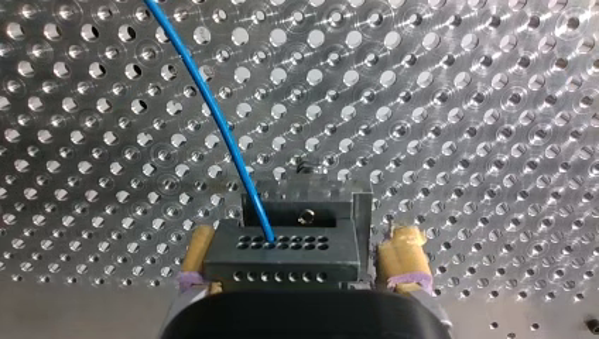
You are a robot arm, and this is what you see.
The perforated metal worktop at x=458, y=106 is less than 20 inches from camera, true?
yes
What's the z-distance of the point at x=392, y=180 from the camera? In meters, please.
About 0.261 meters from the camera.
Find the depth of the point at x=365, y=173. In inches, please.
Approximately 10.2 inches.
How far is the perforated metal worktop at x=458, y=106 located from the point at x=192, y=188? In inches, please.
~6.5 inches
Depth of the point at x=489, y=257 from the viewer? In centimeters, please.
Depth: 28.6 centimeters.
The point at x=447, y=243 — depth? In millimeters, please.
282 millimeters, roughly.
